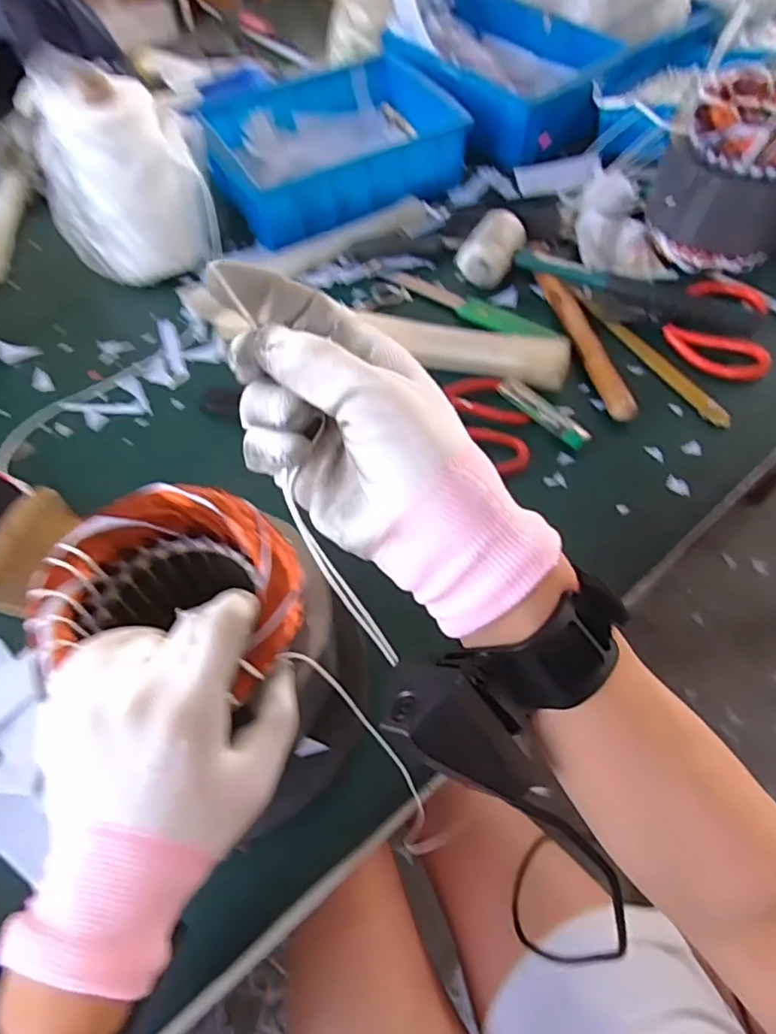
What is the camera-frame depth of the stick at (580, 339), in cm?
55.9
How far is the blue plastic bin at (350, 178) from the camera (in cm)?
69.3
